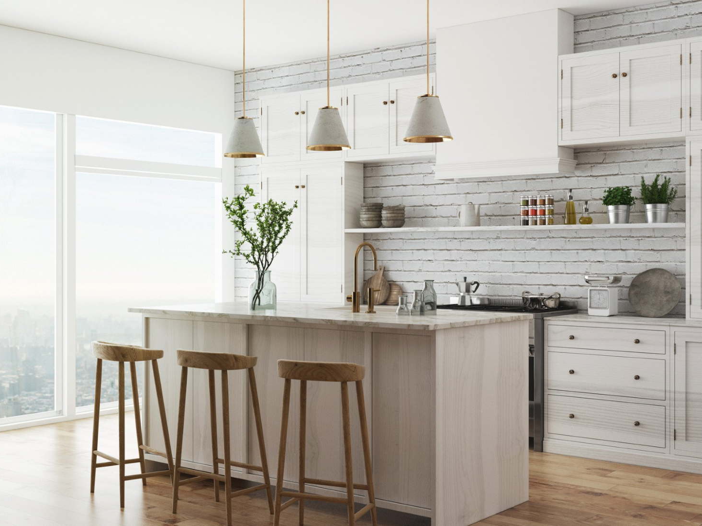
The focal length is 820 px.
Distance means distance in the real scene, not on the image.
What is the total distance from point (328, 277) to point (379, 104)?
1.42 metres

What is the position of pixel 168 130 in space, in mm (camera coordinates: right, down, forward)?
(-1572, -1138, 7074)

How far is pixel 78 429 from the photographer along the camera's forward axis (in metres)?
5.93

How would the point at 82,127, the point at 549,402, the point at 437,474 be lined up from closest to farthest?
the point at 437,474 → the point at 549,402 → the point at 82,127

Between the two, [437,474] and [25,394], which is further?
[25,394]

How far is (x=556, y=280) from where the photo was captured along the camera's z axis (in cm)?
578

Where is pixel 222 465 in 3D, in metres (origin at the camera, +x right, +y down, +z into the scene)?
(-0.68, 1.08, 4.38)

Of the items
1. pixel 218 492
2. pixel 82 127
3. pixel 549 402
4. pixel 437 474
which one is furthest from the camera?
pixel 82 127

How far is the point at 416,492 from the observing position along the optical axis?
3.64 m

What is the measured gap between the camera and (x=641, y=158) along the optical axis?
17.7 feet

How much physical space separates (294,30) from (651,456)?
3.83m

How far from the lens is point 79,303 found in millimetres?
6394

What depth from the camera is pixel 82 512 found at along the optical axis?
3.95 meters

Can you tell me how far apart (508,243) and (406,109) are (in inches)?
48.7

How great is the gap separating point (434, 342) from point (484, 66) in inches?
108

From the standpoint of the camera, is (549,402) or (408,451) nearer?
(408,451)

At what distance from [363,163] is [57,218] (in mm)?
2421

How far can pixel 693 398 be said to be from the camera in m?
4.73

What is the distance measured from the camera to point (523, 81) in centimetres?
547

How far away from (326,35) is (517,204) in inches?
75.6

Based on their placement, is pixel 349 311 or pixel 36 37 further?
pixel 36 37

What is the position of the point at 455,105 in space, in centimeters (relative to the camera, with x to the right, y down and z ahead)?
(73, -110, 576)

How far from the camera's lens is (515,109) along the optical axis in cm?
550
